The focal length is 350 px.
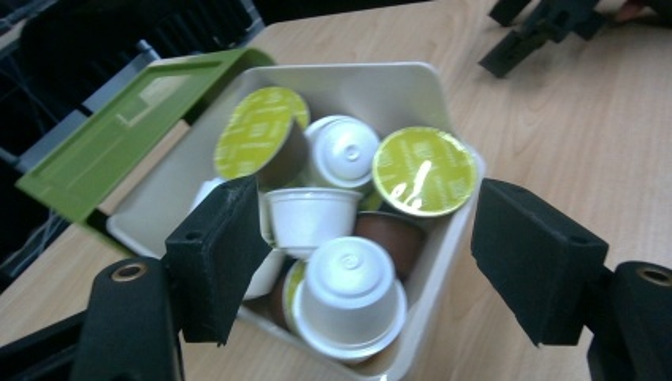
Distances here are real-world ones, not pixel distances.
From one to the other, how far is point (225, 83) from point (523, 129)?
217mm

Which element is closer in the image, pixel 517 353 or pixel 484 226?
pixel 484 226

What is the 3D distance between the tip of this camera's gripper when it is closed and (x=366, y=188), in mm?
75

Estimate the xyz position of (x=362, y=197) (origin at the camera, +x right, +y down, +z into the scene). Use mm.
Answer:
(14, 4, 186)

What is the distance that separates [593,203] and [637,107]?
0.087 m

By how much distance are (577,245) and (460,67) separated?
0.306 m

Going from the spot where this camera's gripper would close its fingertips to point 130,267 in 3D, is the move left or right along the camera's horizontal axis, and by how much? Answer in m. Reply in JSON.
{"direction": "left", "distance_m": 0.051}

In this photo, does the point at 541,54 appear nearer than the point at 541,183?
No

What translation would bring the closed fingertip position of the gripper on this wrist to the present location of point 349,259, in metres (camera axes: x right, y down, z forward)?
(-0.004, 0.022, 0.034)

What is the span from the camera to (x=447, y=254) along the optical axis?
6.30 inches

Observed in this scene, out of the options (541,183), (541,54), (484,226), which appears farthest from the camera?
(541,54)

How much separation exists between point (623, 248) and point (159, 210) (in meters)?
0.256

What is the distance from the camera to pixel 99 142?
0.763 ft

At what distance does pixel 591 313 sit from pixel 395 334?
9.3 cm

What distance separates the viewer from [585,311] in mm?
71

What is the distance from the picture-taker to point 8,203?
161.7 cm

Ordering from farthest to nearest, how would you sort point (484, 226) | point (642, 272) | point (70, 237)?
1. point (70, 237)
2. point (484, 226)
3. point (642, 272)

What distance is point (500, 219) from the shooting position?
9.0 cm

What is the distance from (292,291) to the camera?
0.554ft

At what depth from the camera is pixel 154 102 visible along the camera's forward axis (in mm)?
236

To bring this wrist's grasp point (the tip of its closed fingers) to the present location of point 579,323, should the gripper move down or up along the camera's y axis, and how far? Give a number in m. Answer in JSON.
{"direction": "down", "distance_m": 0.021}

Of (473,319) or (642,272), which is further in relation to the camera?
(473,319)

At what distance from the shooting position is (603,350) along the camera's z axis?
6.5 centimetres

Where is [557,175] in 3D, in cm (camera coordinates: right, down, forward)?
(14.5, -1.0, 22.5)

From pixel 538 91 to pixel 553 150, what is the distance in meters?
0.066

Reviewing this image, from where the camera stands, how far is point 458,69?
33.3cm

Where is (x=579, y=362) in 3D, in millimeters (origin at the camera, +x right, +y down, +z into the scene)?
(115, 82, 162)
